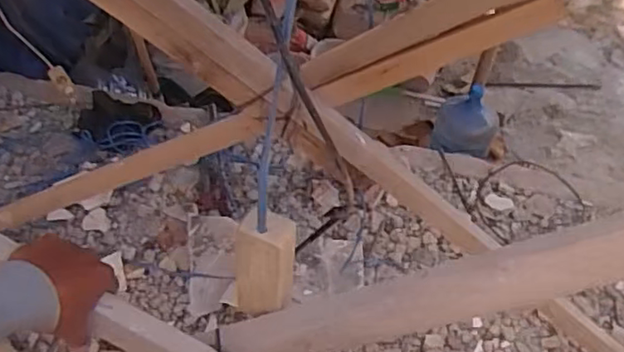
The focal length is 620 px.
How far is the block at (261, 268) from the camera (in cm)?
69.9
